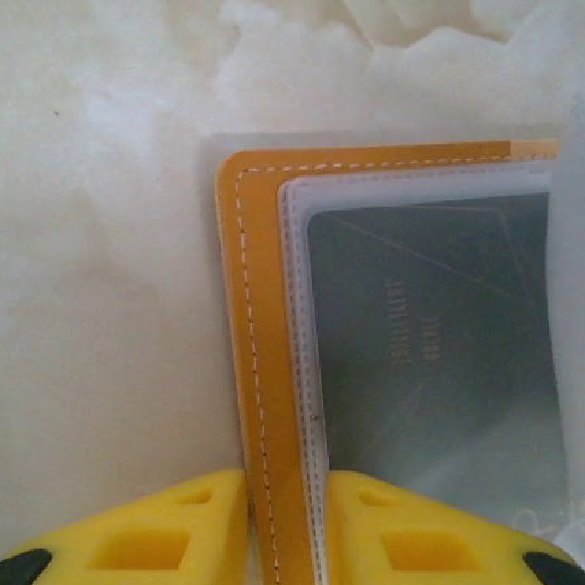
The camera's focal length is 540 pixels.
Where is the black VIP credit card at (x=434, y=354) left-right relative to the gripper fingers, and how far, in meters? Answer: right: 0.028
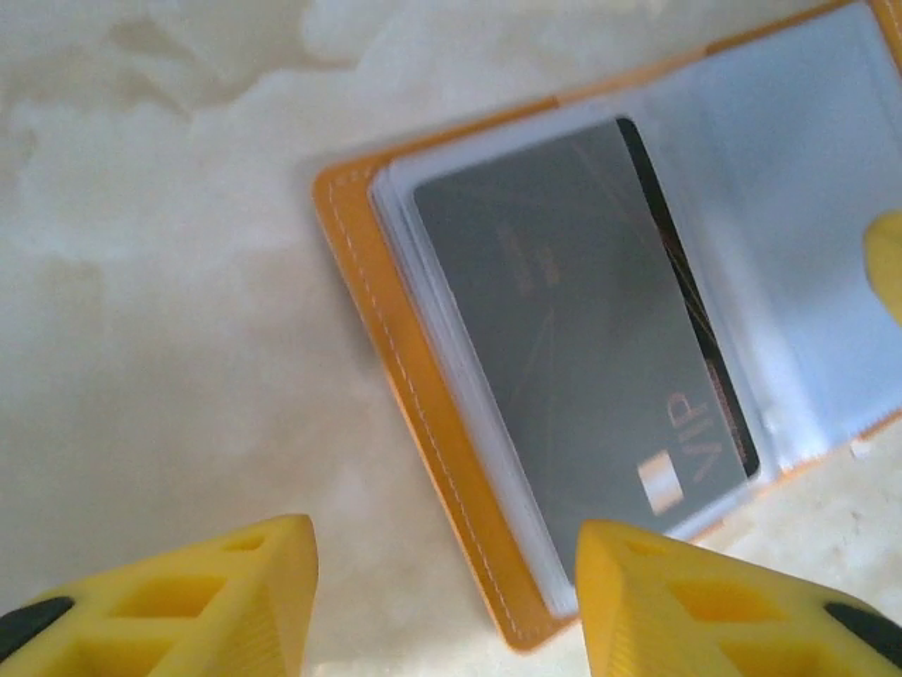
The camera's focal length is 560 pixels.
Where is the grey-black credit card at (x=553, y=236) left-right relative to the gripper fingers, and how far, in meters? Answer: right: 0.021
